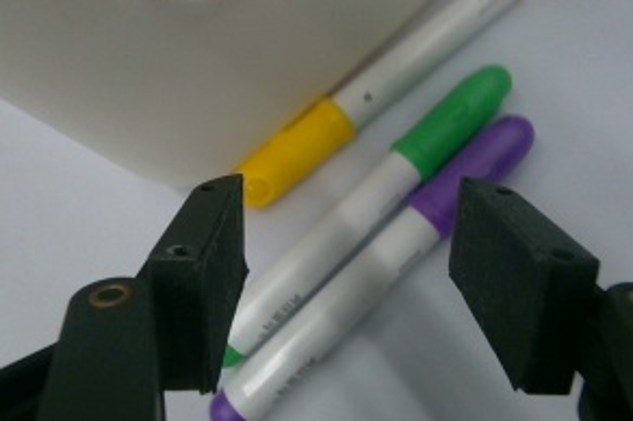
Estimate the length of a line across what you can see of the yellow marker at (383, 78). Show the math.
Physical size ≈ 1.5 cm
Edges: (372, 64), (398, 96)
Size in the image = sqrt((398 - 372)^2 + (96 - 64)^2) = 41 px
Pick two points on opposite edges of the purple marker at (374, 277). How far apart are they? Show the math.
Physical size ≈ 1.3 cm
Edges: (356, 258), (386, 289)
Size in the image = sqrt((386 - 356)^2 + (289 - 258)^2) = 43 px
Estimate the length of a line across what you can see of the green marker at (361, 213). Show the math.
Physical size ≈ 1.3 cm
Edges: (345, 197), (374, 226)
Size in the image = sqrt((374 - 345)^2 + (226 - 197)^2) = 41 px
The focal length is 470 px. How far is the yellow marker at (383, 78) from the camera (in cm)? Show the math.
Depth = focal length * physical size / size in the image = 470 * 1.5 / 41 = 17.2 cm
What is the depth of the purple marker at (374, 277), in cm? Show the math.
Depth = focal length * physical size / size in the image = 470 * 1.3 / 43 = 14.2 cm
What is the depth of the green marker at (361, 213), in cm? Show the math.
Depth = focal length * physical size / size in the image = 470 * 1.3 / 41 = 14.9 cm
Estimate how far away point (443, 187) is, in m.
0.149
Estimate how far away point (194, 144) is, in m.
0.141
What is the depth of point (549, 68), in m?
0.170
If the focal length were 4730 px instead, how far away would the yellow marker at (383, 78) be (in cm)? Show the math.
Depth = focal length * physical size / size in the image = 4730 * 1.5 / 41 = 173.0 cm
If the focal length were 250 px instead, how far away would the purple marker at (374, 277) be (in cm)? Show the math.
Depth = focal length * physical size / size in the image = 250 * 1.3 / 43 = 7.6 cm
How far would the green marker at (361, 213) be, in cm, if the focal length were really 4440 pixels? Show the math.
Depth = focal length * physical size / size in the image = 4440 * 1.3 / 41 = 140.8 cm
